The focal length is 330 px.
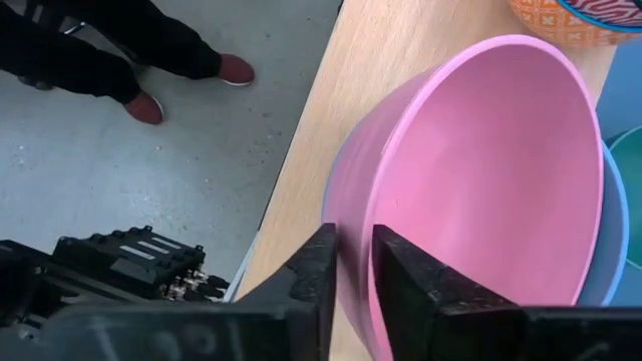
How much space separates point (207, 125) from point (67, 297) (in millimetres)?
768

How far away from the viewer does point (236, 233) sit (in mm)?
1030

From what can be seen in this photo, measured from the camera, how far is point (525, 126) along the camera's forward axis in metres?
0.158

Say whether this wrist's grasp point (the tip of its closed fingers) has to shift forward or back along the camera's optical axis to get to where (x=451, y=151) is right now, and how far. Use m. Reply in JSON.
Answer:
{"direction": "forward", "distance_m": 0.061}

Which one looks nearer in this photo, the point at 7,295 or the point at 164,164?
the point at 7,295

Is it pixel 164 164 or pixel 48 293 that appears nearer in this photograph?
pixel 48 293

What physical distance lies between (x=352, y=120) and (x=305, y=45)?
0.905m

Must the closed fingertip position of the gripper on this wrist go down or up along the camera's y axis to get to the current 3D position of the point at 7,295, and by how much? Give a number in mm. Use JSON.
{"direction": "down", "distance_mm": 82}

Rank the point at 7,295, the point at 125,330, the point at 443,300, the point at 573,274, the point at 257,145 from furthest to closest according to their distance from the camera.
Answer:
the point at 257,145, the point at 7,295, the point at 573,274, the point at 443,300, the point at 125,330

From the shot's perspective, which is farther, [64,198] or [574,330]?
[64,198]

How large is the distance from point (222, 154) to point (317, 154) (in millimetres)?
872

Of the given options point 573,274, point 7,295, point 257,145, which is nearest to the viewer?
point 573,274

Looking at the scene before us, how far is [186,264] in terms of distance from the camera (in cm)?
41.5

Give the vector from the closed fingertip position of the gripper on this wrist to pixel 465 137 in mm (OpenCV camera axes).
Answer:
(62, -41, 57)

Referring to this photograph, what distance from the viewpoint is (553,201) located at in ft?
0.543

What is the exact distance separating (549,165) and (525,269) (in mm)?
55

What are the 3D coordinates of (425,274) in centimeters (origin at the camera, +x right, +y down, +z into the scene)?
(2.1, 1.9, 6.8)

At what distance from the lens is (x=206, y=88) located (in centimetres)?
103.8

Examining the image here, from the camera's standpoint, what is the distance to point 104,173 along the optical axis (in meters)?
1.041

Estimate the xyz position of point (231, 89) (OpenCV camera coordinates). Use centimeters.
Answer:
(-30.1, -29.7, 103.7)

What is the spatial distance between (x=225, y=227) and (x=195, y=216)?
0.103 metres

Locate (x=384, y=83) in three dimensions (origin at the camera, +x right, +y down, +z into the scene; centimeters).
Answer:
(4.2, -7.0, 22.9)

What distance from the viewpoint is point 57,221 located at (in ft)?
3.408

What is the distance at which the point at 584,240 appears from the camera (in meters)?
0.159

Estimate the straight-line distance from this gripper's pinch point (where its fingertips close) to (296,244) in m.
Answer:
0.123

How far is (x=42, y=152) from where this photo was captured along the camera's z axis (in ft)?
3.434

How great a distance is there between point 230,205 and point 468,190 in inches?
36.90
